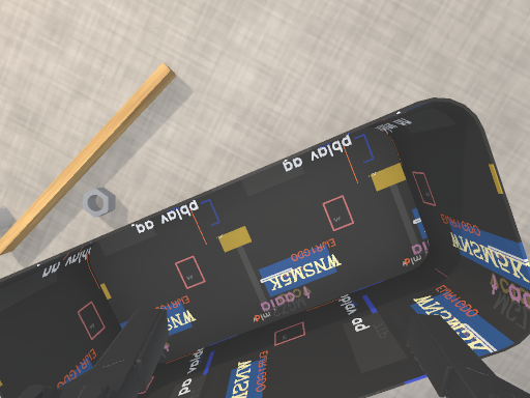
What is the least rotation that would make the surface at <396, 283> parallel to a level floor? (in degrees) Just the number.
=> 90
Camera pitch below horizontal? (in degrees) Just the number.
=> 82
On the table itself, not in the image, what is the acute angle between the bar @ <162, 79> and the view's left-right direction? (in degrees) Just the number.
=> 44
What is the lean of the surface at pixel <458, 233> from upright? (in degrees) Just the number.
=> 0
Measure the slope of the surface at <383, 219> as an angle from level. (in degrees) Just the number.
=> 0
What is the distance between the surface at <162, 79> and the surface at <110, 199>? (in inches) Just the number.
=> 5.1
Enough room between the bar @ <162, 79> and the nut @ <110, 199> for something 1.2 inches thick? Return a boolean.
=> False
